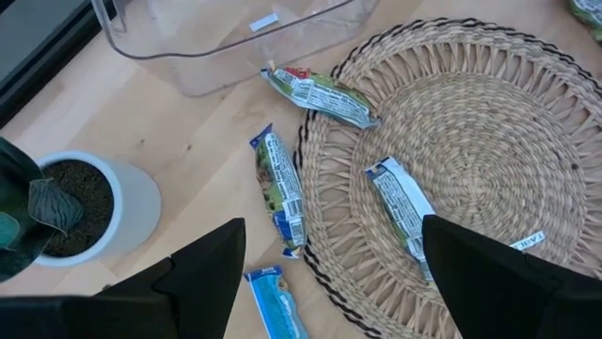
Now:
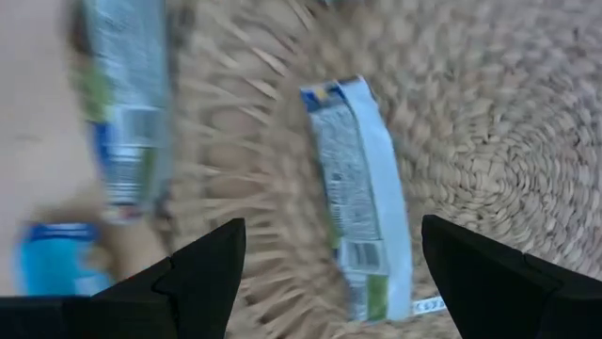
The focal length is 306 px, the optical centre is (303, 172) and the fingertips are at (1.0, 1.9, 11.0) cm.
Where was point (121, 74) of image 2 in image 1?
[285, 186]
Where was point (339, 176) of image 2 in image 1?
[395, 206]
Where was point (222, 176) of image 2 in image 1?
[334, 225]
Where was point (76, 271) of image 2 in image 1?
[278, 292]
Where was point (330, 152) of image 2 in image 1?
[388, 195]
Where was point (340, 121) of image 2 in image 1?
[388, 179]
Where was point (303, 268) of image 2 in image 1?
[392, 264]
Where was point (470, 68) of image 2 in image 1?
[441, 135]
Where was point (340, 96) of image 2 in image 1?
[383, 167]
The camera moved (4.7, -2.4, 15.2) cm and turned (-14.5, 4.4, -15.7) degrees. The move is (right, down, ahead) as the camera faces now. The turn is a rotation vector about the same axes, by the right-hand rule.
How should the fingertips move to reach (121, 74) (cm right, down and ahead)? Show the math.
In image 1: (285, 186)
Lens distortion: small
With the camera's turn undone = (285, 186) rotated by (14.5, -4.4, 15.7) degrees = (268, 99)
Shift in x = 268 - 121 = 147 px
Pixels from centre = 268 - 303 = -35 px
Depth = (focal length · move right - pixels from centre · move ahead) / shift = (306 · 4.7 - (-35) · 15.2) / 147 = (1438.2 - (-532)) / 147 = 1970.2 / 147 = 13.4 cm
Right of the camera = (x - centre x) · depth / focal length = (121 - 303) · 13.4 / 306 = -8.0 cm
Down from the camera = (y - centre y) · depth / focal length = (74 - 172) · 13.4 / 306 = -4.3 cm
Offset = (right, down, depth) - fingertips = (-8.0, -4.3, 13.4) - (1.0, 1.9, 11.0) = (-9.0, -6.2, 2.4) cm
Between the fingers? no
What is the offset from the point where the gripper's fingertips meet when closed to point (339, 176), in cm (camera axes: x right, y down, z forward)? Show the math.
In image 1: (395, 206)
Lens distortion: small
With the camera's turn undone = (395, 206) rotated by (14.5, -4.4, 15.7) degrees = (368, 149)
Shift in x = 368 - 339 = 29 px
Pixels from centre = 368 - 303 = 65 px
Depth = (focal length · move right - pixels from centre · move ahead) / shift = (306 · 4.7 - 65 · 15.2) / 29 = (1438.2 - 988) / 29 = 450.2 / 29 = 15.5 cm
Right of the camera = (x - centre x) · depth / focal length = (339 - 303) · 15.5 / 306 = 1.8 cm
Down from the camera = (y - centre y) · depth / focal length = (176 - 172) · 15.5 / 306 = 0.2 cm
Offset = (right, down, depth) - fingertips = (1.8, 0.2, 15.5) - (1.0, 1.9, 11.0) = (0.8, -1.7, 4.5) cm
Between the fingers? no
